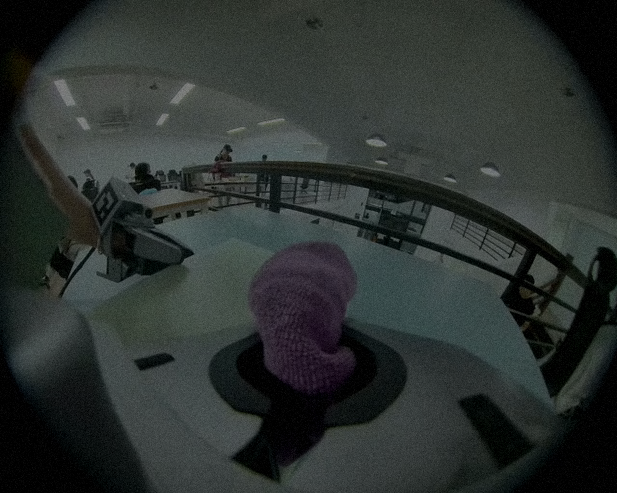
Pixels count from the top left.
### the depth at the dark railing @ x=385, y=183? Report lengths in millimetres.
Approx. 519 millimeters.

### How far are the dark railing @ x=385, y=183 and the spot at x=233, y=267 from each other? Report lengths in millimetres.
Approx. 595 millimeters.

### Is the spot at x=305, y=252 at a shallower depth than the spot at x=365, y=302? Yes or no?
Yes.

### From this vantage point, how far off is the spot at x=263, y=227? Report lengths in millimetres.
Approx. 525 millimeters.

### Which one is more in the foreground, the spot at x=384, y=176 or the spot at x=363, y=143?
The spot at x=384, y=176.

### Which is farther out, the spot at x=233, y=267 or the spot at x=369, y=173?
The spot at x=369, y=173.

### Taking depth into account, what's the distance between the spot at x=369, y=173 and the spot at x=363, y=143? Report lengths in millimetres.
Approx. 5636 millimeters.

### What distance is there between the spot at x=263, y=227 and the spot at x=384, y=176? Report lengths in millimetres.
Approx. 516 millimeters.

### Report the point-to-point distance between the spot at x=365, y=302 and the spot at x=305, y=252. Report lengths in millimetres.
Approx. 211 millimeters.

